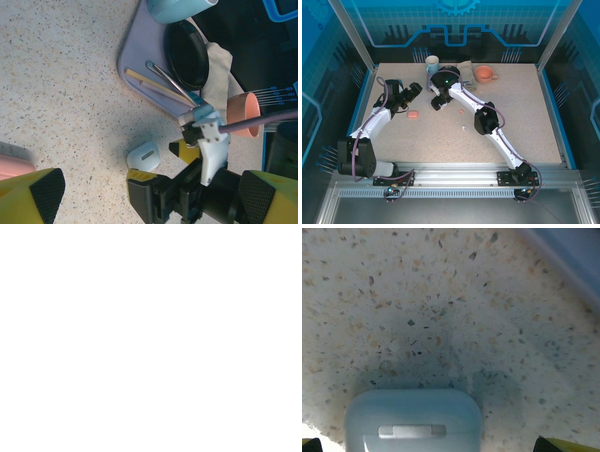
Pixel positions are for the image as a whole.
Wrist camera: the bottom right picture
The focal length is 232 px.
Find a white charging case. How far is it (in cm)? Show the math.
Location: (412, 435)
Opposite edges: (345, 438), (480, 438)
Size in the image = 480 - 345 = 135 px
Actual size ≈ 5.7 cm
Distance from the camera = focal length · actual size / size in the image = 232 · 5.7 / 135 = 9.8 cm
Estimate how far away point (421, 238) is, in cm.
10.0
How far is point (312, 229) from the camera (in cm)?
9.9
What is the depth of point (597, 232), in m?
0.097
